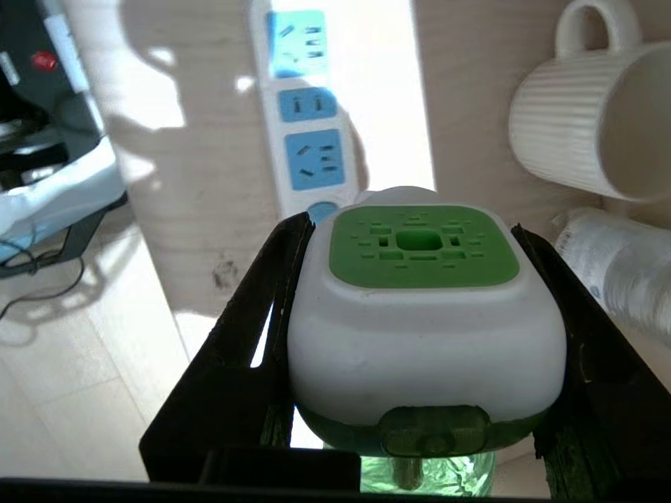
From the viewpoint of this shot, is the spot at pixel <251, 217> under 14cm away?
No.
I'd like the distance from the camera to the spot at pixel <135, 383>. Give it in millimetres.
1225mm.
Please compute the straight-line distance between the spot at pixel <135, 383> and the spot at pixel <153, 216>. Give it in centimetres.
106.3cm.
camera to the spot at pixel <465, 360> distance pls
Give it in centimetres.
7.1cm.
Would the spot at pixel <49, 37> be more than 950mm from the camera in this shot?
No.
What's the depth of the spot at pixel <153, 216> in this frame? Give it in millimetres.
315mm.
